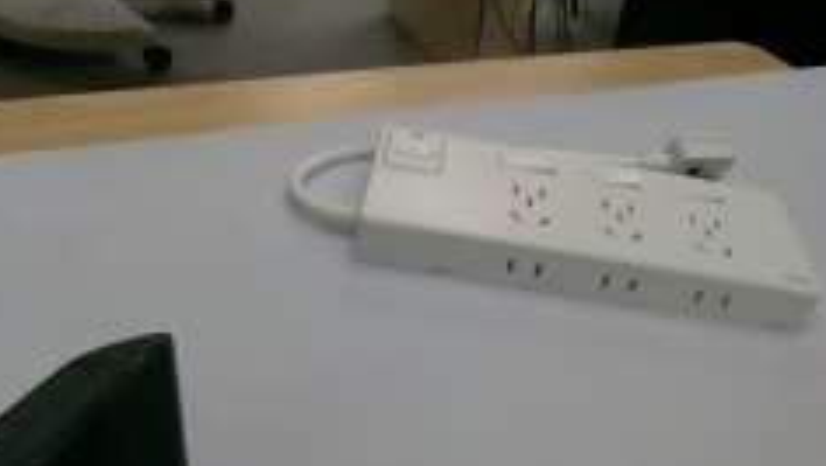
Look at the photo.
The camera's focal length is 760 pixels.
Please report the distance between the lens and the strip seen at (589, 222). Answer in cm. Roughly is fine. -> The depth is 35 cm.
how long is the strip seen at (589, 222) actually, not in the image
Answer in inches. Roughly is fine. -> It's about 10 in long.
